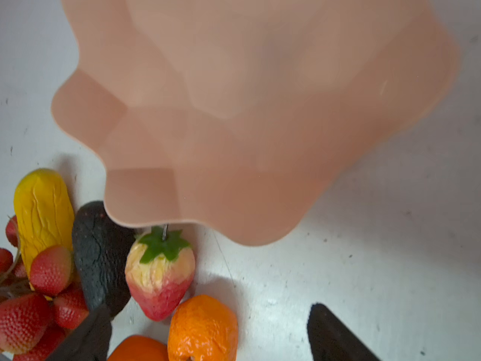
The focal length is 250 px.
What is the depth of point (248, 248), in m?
0.20
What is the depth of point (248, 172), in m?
0.17
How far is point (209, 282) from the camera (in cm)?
21.0
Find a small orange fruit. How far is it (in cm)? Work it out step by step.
Position in the image: (203, 326)
Opposite edges: (169, 335), (237, 345)
Apparent span = √((237 − 169)² + (345 − 335)²) = 69 px
True span ≈ 4.9 cm
Depth = focal length × true span ÷ apparent span = 250 × 4.9 ÷ 69 = 17.8 cm
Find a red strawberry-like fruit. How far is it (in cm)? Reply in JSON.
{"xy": [23, 315], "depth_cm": 18.8}
